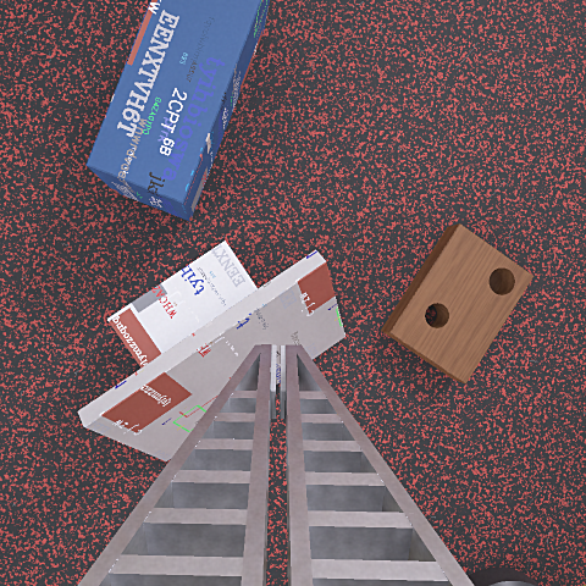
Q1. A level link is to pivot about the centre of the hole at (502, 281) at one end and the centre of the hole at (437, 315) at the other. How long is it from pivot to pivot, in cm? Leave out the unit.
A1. 5.1

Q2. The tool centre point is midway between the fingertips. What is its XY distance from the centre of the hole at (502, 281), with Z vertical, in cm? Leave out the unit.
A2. 17.9

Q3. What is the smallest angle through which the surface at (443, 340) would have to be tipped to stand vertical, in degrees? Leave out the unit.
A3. 90

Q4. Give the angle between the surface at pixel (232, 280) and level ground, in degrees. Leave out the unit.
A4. 0

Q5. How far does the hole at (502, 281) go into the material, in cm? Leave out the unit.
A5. 1.6

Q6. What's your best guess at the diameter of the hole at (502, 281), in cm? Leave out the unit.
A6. 1.9

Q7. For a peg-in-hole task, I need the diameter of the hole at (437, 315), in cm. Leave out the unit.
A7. 1.7

